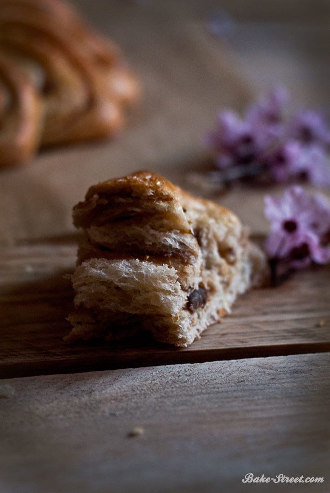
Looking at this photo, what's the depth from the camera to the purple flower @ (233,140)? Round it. ~39cm
